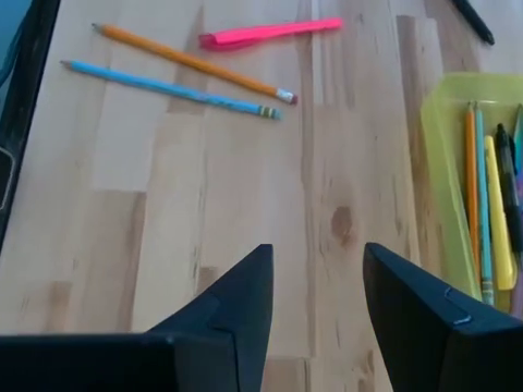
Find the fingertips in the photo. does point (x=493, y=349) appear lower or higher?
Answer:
lower
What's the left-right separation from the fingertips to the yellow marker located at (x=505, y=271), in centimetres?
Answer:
right: 15.8 centimetres
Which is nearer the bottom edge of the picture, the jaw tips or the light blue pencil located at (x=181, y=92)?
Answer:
the jaw tips
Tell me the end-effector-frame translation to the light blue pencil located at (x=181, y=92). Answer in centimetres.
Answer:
left: 9.9 centimetres / up: 3.4 centimetres / forward: 21.4 centimetres
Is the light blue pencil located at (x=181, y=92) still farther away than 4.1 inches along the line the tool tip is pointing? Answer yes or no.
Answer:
yes
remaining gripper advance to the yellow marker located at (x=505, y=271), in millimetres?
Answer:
137 millimetres
